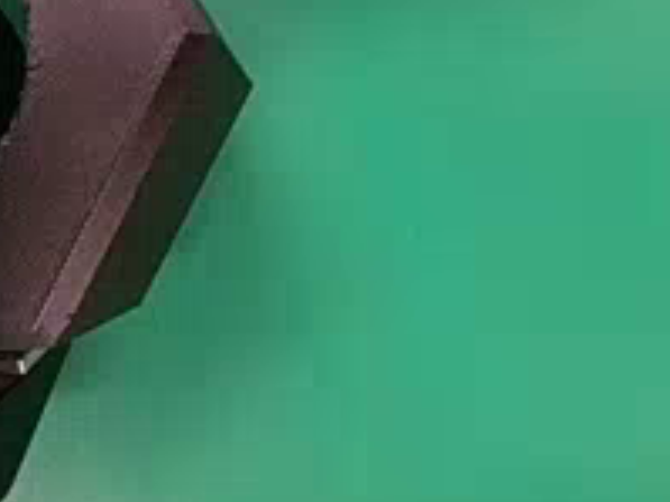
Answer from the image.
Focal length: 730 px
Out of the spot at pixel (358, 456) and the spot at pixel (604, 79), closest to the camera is the spot at pixel (358, 456).
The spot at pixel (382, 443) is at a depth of 19.2 centimetres.
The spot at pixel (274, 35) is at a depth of 19.0 centimetres.
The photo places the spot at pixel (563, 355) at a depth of 21.1 centimetres.
